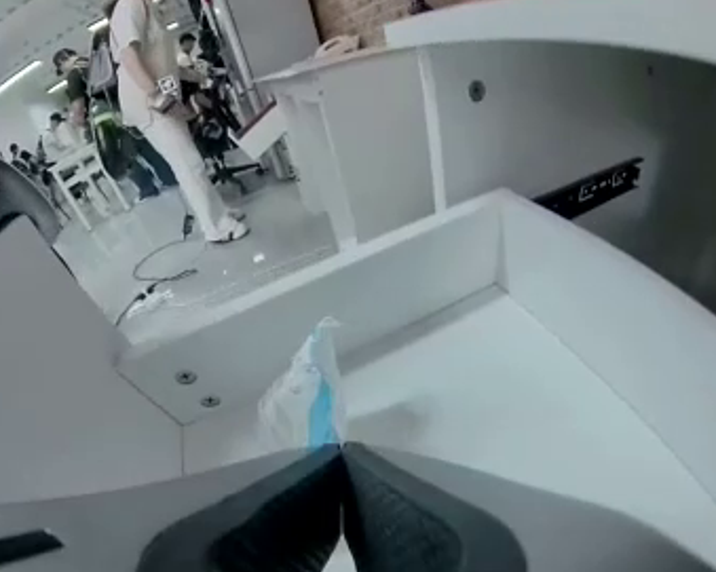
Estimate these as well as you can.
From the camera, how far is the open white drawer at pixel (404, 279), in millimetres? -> About 221 millimetres.
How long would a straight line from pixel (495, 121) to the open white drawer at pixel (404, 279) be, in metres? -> About 0.137 metres.
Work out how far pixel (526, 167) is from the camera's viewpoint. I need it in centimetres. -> About 24.7 centimetres.
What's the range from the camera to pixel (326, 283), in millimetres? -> About 199 millimetres.
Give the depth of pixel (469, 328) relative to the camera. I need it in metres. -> About 0.239 metres.
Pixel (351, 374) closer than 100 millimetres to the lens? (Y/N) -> N.
